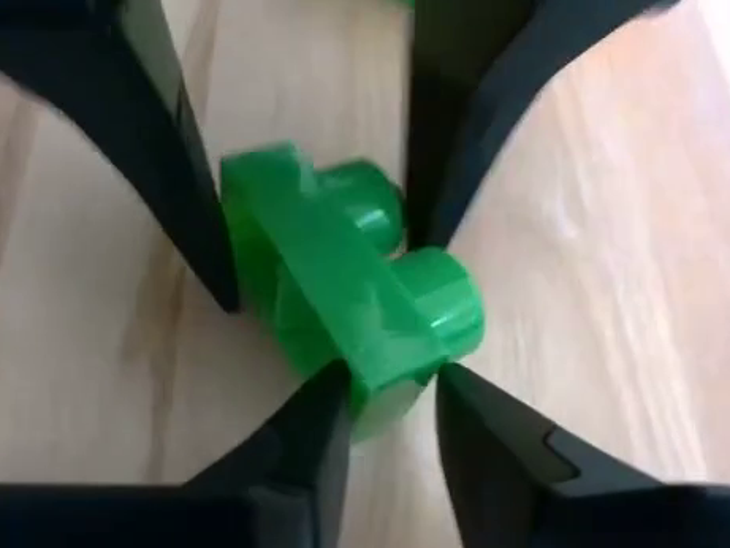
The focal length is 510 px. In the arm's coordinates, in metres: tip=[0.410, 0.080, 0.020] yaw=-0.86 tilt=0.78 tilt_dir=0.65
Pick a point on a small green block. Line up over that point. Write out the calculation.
Small green block: pixel (368, 308)
Going straight down, the gripper lands at: (392, 376)
Gap right in the picture ~ -0.007 m
Gap up in the picture ~ 0.009 m
Picture right, in the arm's axes = (cos(yaw), sin(yaw)) = (cos(-0.86), sin(-0.86)) = (0.652, -0.758)
Picture up, in the arm's axes = (-sin(yaw), cos(yaw)) = (0.758, 0.652)
Move = gap right * picture right + gap up * picture up = -0.007 * (0.652, -0.758) + 0.009 * (0.758, 0.652) = (0.002, 0.011) m
New position = tip + move = (0.410, 0.080) + (0.002, 0.011) = (0.412, 0.091) m
Length of the move = sqrt(0.002**2 + 0.011**2) = 0.011 m
Lined up to begin with (within 0.02 m)? 0.011 < 0.02, so yes
